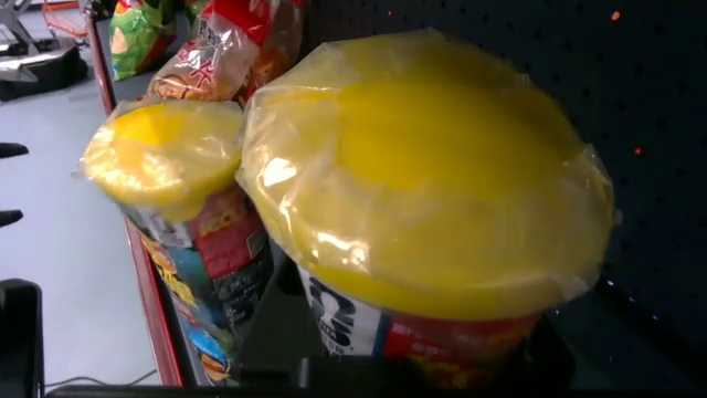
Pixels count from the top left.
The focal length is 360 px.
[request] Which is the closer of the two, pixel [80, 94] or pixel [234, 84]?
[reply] pixel [234, 84]
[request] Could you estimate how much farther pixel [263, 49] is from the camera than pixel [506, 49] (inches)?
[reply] 9.0
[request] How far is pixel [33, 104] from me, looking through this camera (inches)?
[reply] 91.3
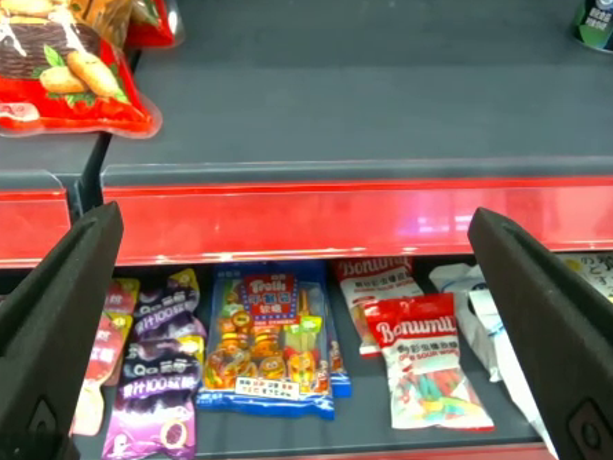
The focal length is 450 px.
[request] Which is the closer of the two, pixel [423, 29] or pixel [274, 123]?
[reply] pixel [274, 123]
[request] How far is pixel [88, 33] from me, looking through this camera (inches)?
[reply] 9.1
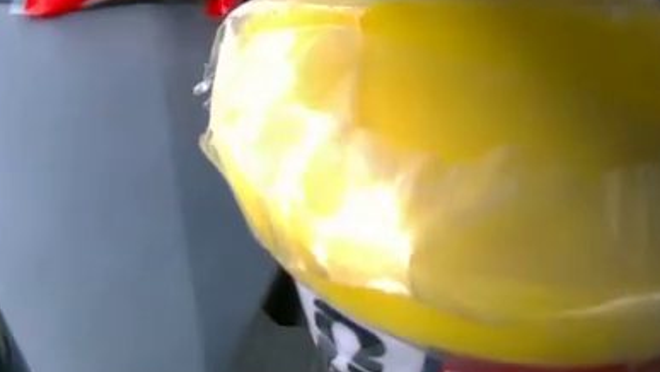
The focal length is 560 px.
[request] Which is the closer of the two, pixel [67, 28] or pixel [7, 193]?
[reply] pixel [7, 193]
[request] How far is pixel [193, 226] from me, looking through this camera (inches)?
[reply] 12.1
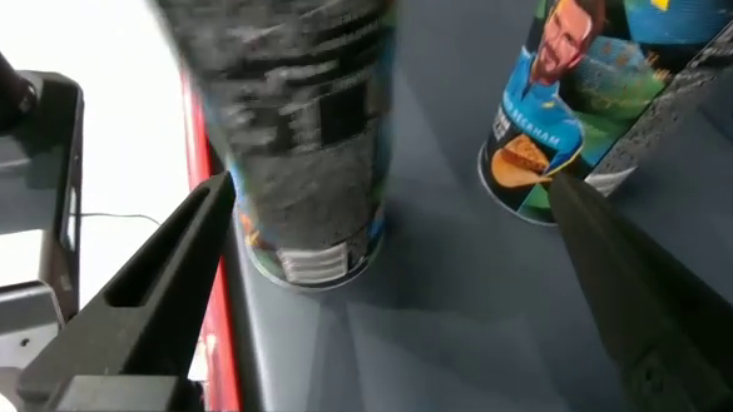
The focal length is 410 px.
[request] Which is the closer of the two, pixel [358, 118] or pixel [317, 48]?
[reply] pixel [317, 48]
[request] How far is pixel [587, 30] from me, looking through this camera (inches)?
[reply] 5.3
